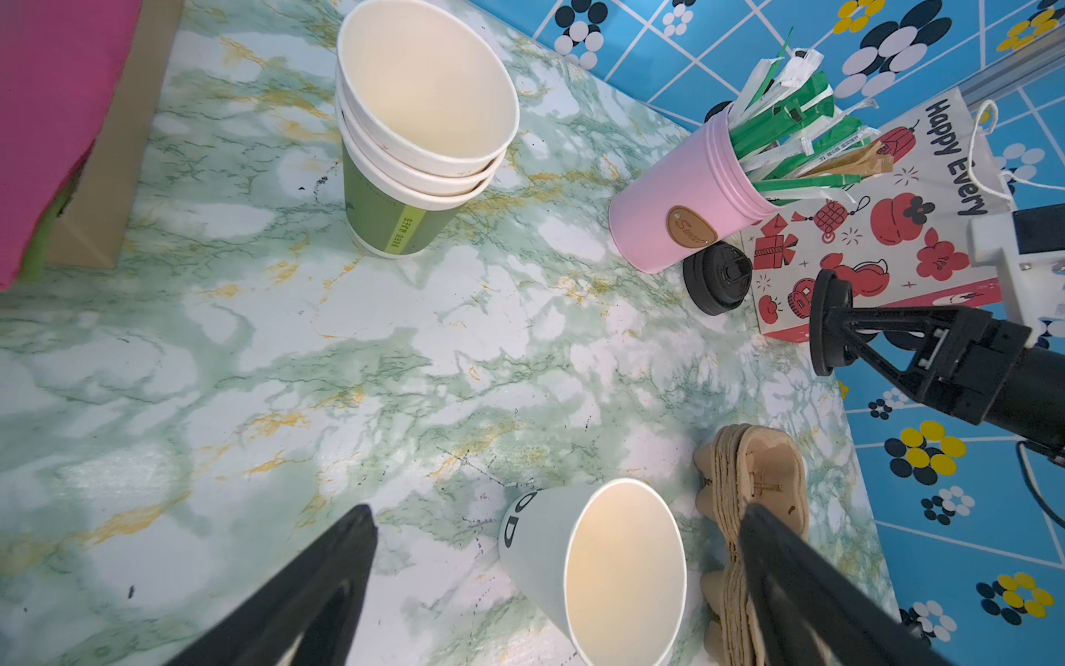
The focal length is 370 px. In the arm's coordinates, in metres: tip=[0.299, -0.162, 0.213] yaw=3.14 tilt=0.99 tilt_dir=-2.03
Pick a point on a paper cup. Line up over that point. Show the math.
Paper cup: pixel (589, 542)
Spot straight below the gripper: (384, 494)
Offset right in the picture ≈ 0.151 m
Offset up in the picture ≈ -0.036 m
Picture right, in the arm's axes = (cos(yaw), sin(yaw)) = (cos(3.14), sin(3.14)) = (-1.000, 0.002)
Picture up, in the arm's axes = (-sin(yaw), cos(yaw)) = (-0.002, -1.000)
Move = offset right · picture right + offset up · picture up = 0.151 · (-1.000, 0.002) + (-0.036) · (-0.002, -1.000) = (-0.151, 0.036) m
New position = tip + move = (0.299, -0.162) + (-0.151, 0.036) = (0.148, -0.126) m
Length of the move = √((-0.151)² + 0.036²) = 0.155 m
Already lined up (within 0.02 m)? 0.155 ≥ 0.02, so no
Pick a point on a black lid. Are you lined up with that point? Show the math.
Black lid: pixel (719, 267)
Spot straight below the gripper: (384, 494)
Offset right in the picture ≈ 0.349 m
Offset up in the picture ≈ 0.236 m
Picture right, in the arm's axes = (cos(yaw), sin(yaw)) = (cos(3.14), sin(3.14)) = (-1.000, 0.002)
Picture up, in the arm's axes = (-sin(yaw), cos(yaw)) = (-0.002, -1.000)
Move = offset right · picture right + offset up · picture up = 0.349 · (-1.000, 0.002) + 0.236 · (-0.002, -1.000) = (-0.349, -0.235) m
New position = tip + move = (0.299, -0.162) + (-0.349, -0.235) = (-0.050, -0.397) m
Length of the move = √((-0.349)² + (-0.235)²) = 0.421 m
Lined up (within 0.02 m)? 0.421 ≥ 0.02, so no
